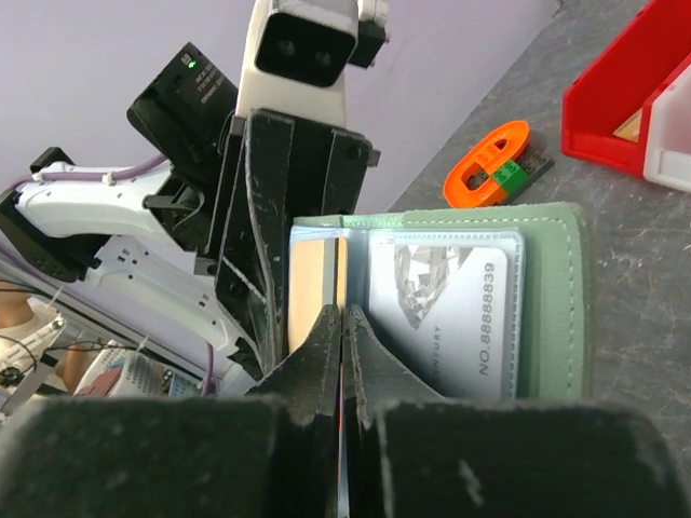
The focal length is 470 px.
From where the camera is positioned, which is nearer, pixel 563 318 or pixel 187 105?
pixel 563 318

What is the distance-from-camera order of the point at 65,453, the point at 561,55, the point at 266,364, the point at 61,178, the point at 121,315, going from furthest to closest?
the point at 121,315 → the point at 561,55 → the point at 61,178 → the point at 266,364 → the point at 65,453

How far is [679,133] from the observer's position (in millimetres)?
388

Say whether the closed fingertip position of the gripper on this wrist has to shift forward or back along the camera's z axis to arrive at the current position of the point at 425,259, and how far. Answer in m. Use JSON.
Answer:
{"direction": "back", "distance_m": 0.022}

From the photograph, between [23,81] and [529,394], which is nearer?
[529,394]

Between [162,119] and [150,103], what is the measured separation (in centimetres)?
1.2

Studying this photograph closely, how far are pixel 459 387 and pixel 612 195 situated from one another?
0.435 meters

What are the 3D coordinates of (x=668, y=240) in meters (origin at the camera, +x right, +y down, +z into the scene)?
(0.274, -0.016, 0.391)

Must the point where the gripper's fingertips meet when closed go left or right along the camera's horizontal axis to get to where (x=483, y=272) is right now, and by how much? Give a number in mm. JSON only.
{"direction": "right", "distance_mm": 35}

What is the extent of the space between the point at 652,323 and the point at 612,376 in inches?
2.04

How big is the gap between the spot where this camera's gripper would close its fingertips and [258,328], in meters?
0.079

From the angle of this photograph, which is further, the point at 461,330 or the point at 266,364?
the point at 266,364

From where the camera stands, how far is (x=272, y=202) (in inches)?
8.51

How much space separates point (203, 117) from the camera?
286 mm

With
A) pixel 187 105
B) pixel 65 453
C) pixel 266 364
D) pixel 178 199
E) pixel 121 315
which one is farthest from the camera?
pixel 121 315

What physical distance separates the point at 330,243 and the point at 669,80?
1.270 feet

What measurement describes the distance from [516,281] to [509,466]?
82 millimetres

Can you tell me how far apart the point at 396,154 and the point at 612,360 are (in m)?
0.617

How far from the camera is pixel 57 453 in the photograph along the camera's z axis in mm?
32

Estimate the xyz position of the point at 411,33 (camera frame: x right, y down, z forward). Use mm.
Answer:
(119, -403, 833)

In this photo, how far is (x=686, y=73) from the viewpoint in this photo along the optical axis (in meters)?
0.377

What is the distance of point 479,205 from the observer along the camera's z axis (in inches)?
23.28

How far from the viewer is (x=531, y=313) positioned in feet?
0.349

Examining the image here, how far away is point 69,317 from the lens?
84.2cm

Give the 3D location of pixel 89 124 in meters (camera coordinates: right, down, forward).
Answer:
(-0.420, -0.220, 0.763)

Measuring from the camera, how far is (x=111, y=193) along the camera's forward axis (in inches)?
15.79

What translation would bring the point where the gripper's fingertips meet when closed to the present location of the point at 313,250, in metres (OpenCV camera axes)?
(-0.010, -0.020, 0.018)
